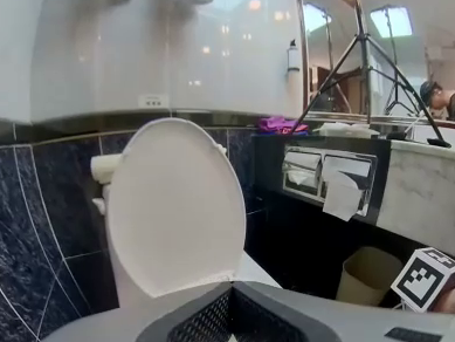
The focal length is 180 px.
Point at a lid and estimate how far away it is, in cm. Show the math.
Location: (177, 209)
Edge pixels: (108, 219), (240, 189)
Size in pixels = √((240 − 108)² + (219 − 189)²) = 135 px
Physical size ≈ 34.5 cm
Depth = focal length × physical size ÷ size in pixels = 180 × 34.5 ÷ 135 = 46.0 cm
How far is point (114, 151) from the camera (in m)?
0.506
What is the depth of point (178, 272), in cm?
42.8
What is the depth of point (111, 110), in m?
0.469
